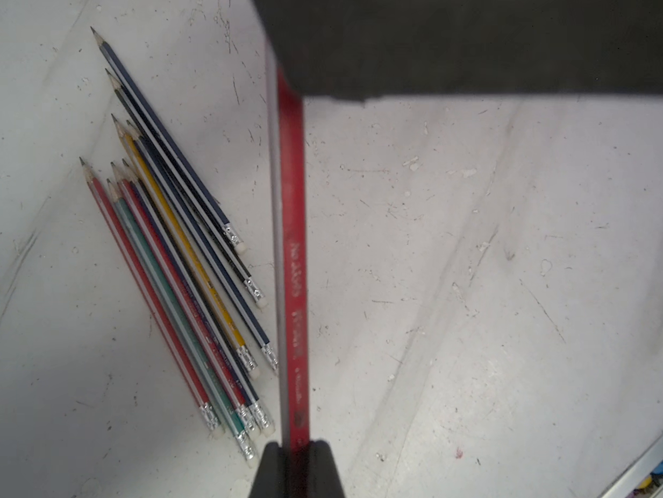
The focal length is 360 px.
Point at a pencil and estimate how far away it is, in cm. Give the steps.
Pixel: (95, 187)
Opposite edges: (83, 159), (216, 429)
Span in pixels = √((216 - 83)² + (429 - 159)²) = 301 px
Real span ≈ 18.2 cm
Depth = focal length · real span / span in pixels = 360 · 18.2 / 301 = 21.8 cm
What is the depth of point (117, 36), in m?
0.258
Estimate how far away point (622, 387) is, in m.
0.219
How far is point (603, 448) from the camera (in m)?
0.213
